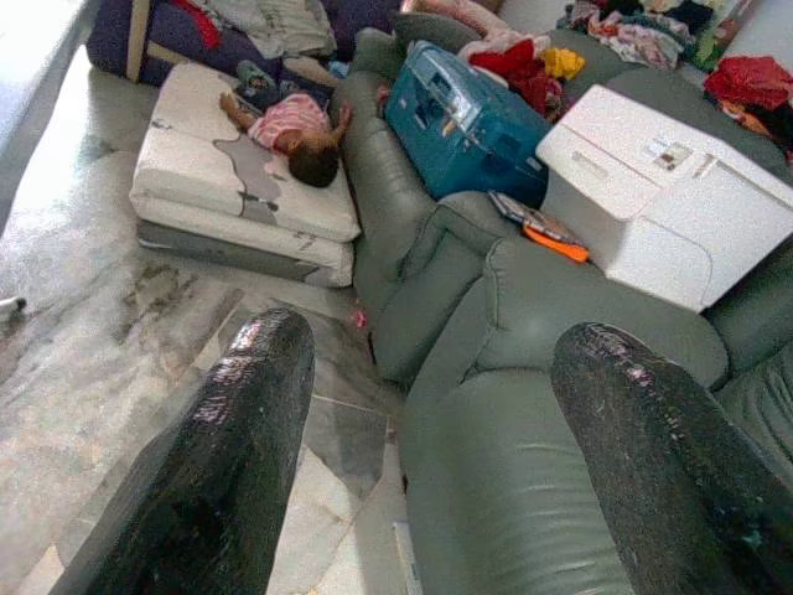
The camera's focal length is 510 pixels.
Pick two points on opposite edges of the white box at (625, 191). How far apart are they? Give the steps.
Actual span ≈ 48.3 cm
Opposite edges: (538, 152), (765, 254)
Span in the image = √((765 − 538)² + (254 − 152)²) = 249 px
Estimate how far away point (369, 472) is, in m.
1.049
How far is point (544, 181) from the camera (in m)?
1.158
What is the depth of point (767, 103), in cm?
114.4
